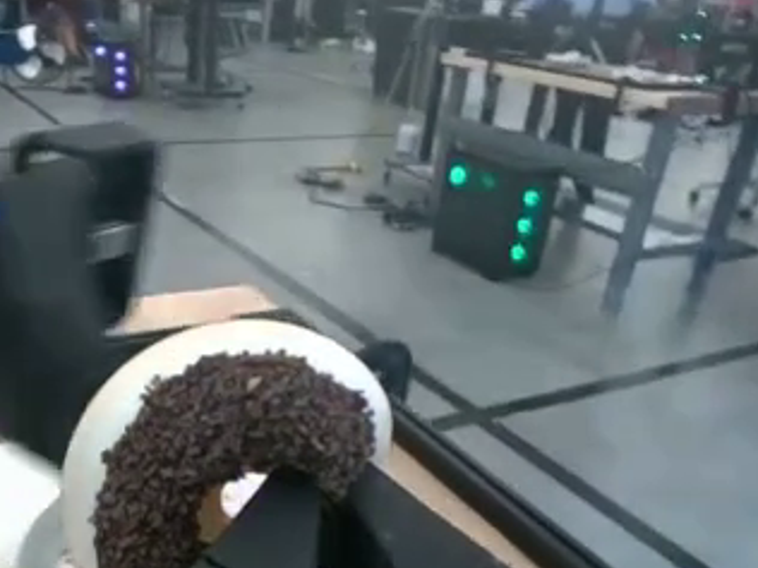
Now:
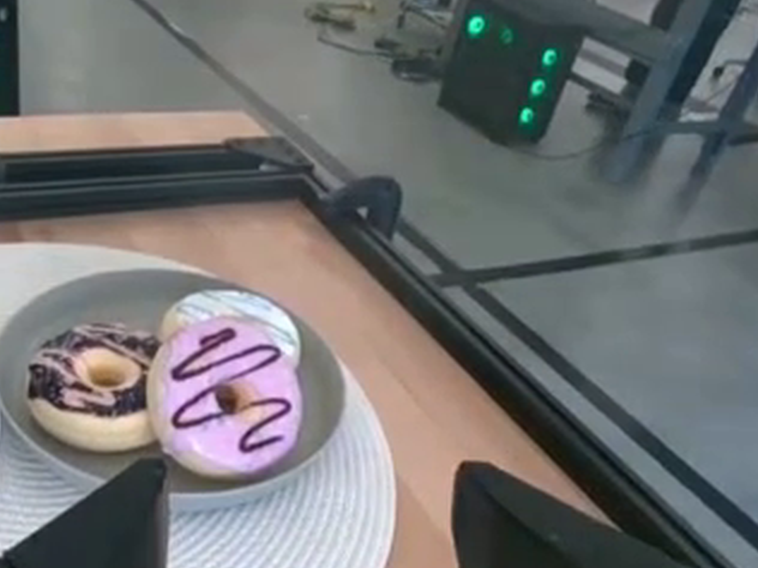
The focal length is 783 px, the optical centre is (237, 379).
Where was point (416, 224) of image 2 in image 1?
[425, 366]
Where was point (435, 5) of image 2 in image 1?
[416, 161]
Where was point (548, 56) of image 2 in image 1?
[529, 197]
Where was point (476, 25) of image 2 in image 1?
[457, 175]
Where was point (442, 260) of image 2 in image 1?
[457, 399]
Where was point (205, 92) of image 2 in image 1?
[208, 256]
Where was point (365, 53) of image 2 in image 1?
[356, 209]
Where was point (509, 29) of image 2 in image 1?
[489, 176]
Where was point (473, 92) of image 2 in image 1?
[464, 235]
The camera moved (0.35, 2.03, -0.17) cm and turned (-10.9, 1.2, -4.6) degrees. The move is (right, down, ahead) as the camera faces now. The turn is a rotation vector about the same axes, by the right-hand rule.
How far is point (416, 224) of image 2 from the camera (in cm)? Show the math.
In image 1: (425, 366)
Lens distortion: small
Corrected for the turn = (425, 366) rotated by (10.9, -1.2, 4.6) degrees = (418, 230)
Disparity in y = 230 - 224 = 6 px, too small to triangulate
Estimated depth ≈ 261.7 cm
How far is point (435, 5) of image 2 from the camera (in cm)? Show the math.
In image 1: (416, 161)
Lens distortion: small
Corrected for the turn = (416, 161) rotated by (10.9, -1.2, 4.6) degrees = (436, 7)
Disparity in y = 7 - 5 = 2 px, too small to triangulate
Estimated depth ≈ 420.5 cm
